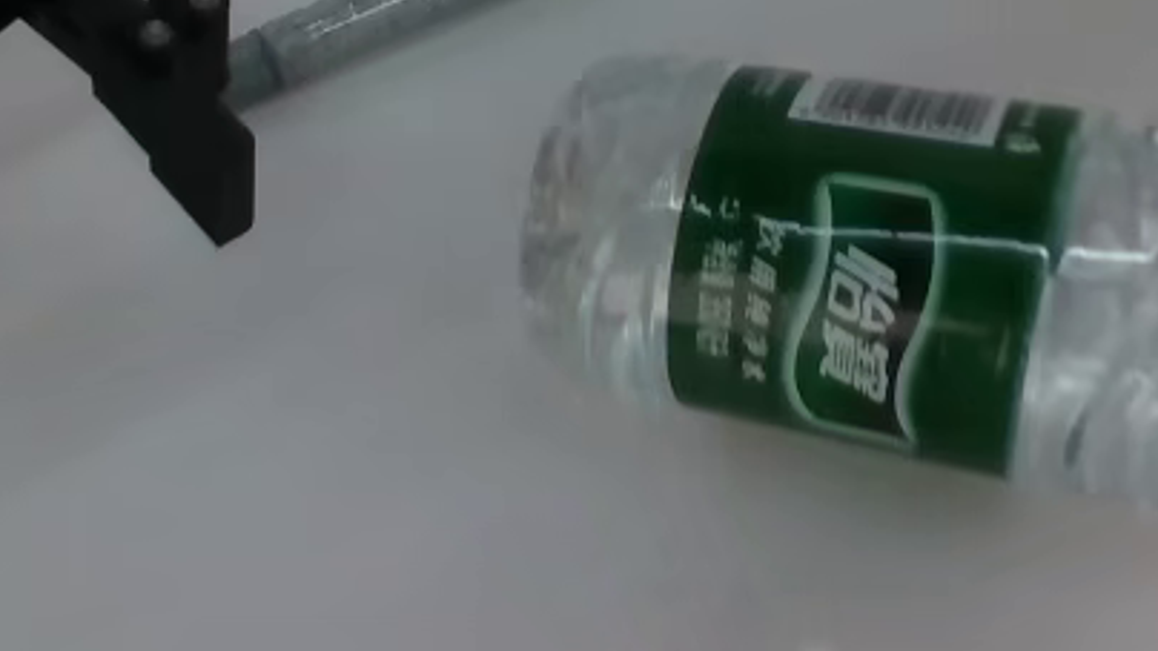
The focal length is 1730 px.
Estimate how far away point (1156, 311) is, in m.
0.25
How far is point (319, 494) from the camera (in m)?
0.33
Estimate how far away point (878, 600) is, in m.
0.29
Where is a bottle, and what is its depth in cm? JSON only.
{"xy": [1033, 293], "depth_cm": 25.2}
